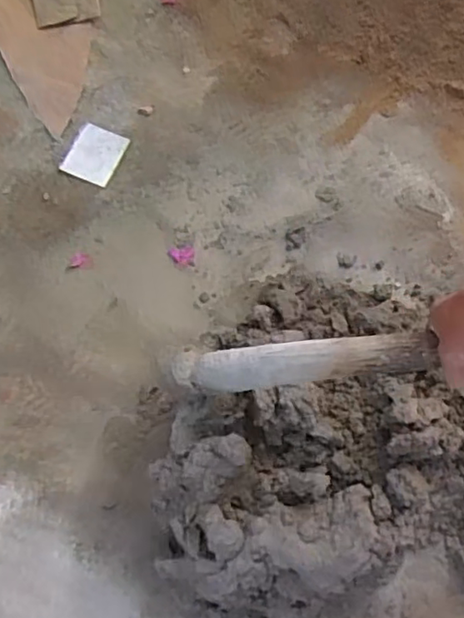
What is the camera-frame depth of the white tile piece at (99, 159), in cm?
114.1
